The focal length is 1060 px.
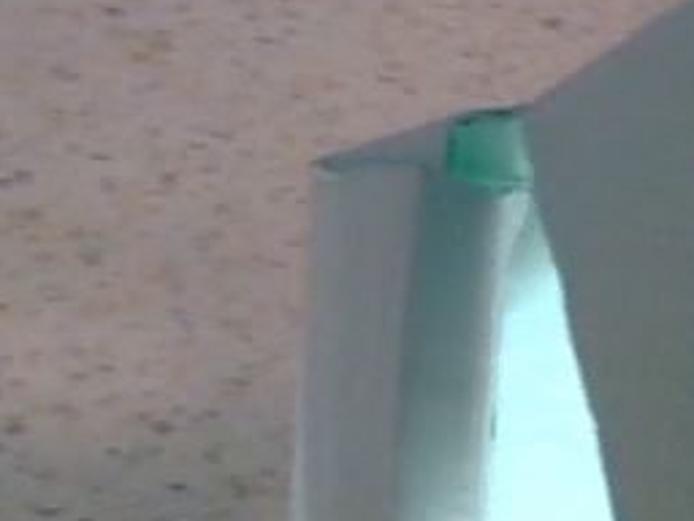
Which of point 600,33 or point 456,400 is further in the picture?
point 600,33

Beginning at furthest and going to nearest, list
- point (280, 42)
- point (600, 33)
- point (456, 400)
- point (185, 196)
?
point (600, 33) → point (280, 42) → point (185, 196) → point (456, 400)

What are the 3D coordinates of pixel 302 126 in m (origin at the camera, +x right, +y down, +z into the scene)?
(-0.010, -0.029, 0.244)

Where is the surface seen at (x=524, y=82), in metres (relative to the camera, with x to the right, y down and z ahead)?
(0.050, -0.049, 0.302)

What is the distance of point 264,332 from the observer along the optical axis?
22.3 centimetres

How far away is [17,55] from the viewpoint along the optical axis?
0.665ft

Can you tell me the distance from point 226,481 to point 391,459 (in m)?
0.134

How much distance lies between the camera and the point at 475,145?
8.3 centimetres

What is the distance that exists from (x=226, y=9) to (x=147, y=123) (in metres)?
0.036

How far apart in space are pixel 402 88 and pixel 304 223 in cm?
5.1

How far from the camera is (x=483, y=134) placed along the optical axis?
0.274ft

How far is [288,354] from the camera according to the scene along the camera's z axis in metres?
0.226

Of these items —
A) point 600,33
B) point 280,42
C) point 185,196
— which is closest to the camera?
point 185,196

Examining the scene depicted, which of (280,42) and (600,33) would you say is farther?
(600,33)

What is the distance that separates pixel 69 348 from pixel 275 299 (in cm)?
4.9

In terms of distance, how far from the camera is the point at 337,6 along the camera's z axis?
0.852 ft

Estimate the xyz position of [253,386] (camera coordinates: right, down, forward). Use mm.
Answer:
(-19, 26, 219)

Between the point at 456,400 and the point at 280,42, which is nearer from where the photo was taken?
the point at 456,400

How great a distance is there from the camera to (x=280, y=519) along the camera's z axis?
21.4cm

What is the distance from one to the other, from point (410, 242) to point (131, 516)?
0.427ft

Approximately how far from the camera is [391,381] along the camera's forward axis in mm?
82

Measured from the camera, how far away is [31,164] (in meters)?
0.199
